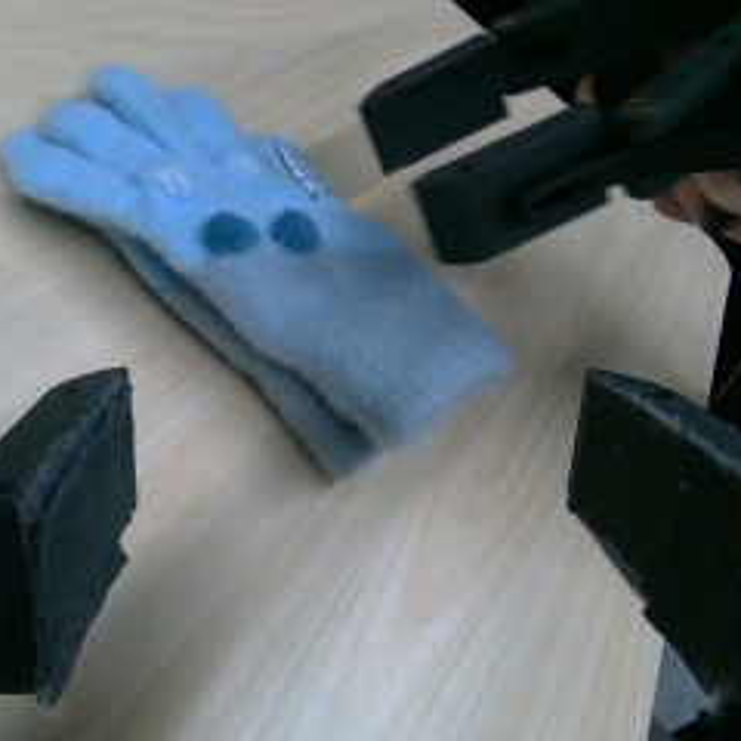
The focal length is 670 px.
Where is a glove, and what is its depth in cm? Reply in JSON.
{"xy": [260, 279], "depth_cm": 15.5}
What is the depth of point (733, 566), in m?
0.07
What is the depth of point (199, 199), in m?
0.16
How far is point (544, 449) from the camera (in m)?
0.21
